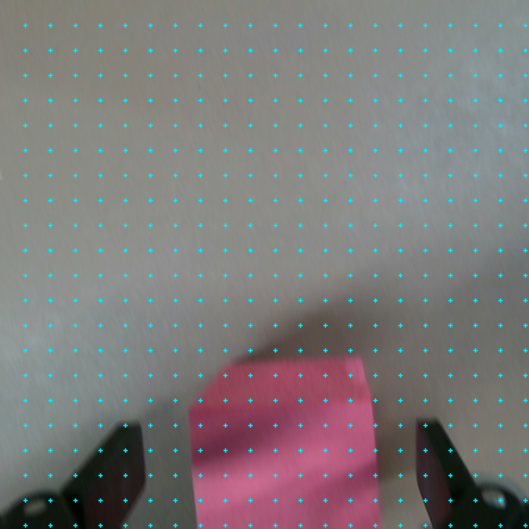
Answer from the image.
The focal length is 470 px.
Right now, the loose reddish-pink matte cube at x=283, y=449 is fifteen millimetres from the gripper tips.
